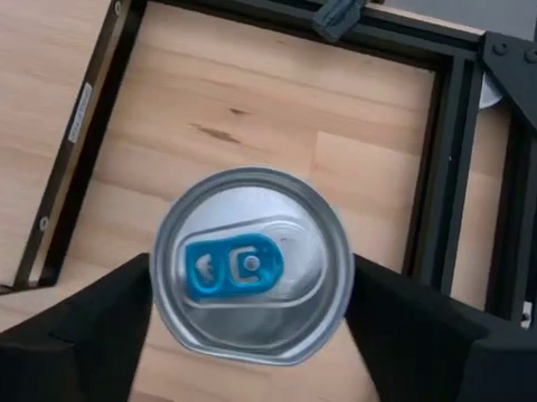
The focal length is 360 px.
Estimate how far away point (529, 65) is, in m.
0.23
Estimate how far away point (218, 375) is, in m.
0.23
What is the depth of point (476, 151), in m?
0.25
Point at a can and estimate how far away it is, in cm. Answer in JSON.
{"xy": [254, 264], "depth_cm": 9.1}
